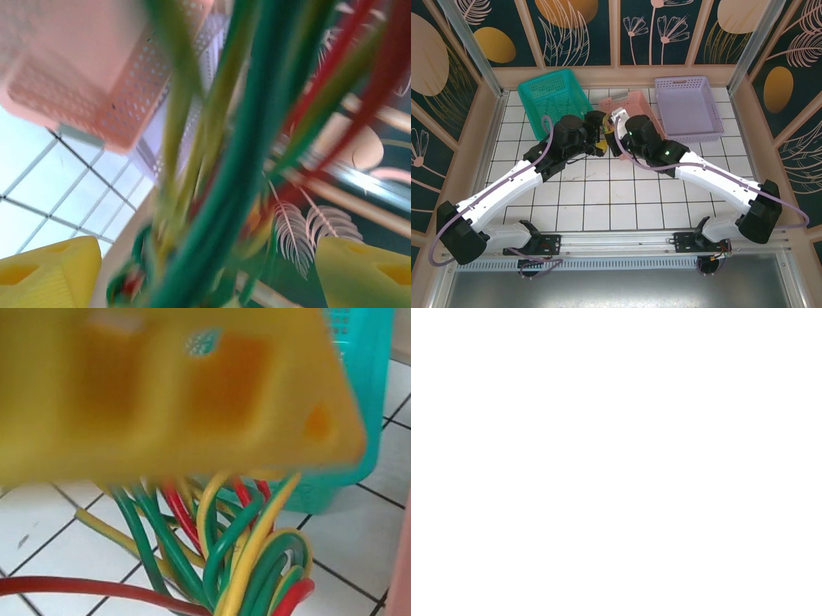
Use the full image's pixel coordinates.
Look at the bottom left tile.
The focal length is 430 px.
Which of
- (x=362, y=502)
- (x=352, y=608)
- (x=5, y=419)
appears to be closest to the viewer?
(x=5, y=419)

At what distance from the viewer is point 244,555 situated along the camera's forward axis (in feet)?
0.264

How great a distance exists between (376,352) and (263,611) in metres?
0.390

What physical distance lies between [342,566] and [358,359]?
0.266m

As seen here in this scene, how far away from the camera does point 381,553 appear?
0.380 m

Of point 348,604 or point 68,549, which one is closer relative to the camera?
point 348,604

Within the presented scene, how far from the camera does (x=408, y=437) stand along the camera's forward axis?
46.4 centimetres

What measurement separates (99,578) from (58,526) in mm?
86

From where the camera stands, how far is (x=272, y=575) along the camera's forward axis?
0.080m

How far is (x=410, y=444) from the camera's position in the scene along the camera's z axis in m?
0.458

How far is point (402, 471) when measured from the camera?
0.435 metres

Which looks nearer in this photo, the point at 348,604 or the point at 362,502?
the point at 348,604

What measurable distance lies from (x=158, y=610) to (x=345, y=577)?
17.1cm

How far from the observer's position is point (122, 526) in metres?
0.449

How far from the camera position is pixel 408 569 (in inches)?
14.29

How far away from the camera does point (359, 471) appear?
1.039 ft

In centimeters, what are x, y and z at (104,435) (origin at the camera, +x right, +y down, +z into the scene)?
(-0.9, -0.2, 4.1)

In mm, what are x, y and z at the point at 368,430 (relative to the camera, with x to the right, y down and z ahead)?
(131, -26, 341)

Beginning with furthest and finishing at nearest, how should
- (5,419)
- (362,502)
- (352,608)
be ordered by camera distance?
(362,502), (352,608), (5,419)

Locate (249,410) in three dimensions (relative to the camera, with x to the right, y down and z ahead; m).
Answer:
(0.005, -0.006, 0.047)

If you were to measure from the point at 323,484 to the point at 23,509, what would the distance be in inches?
13.33

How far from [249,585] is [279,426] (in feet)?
0.133
